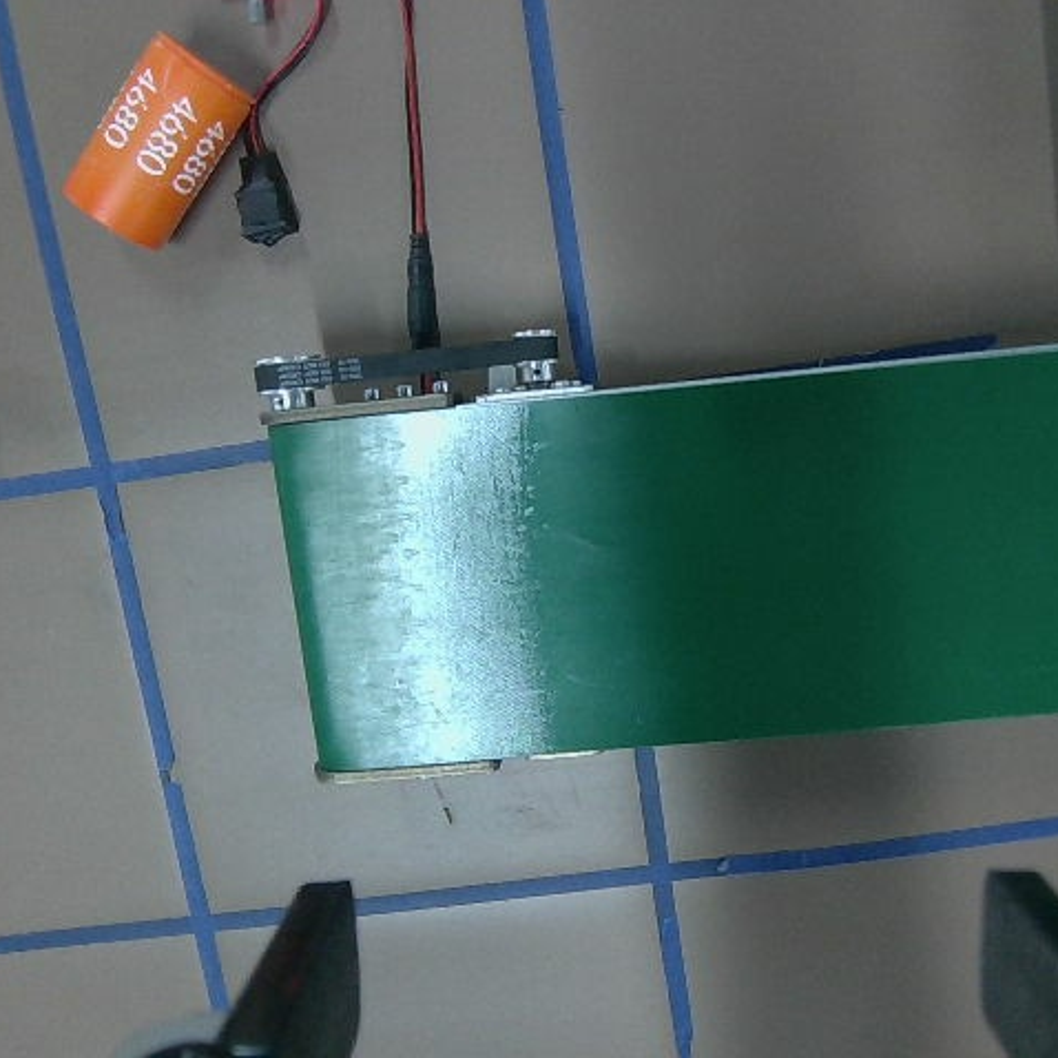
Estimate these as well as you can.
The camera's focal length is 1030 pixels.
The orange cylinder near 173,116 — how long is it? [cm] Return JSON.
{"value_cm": 7.9}
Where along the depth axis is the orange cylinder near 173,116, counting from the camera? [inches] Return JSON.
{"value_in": 16.8}
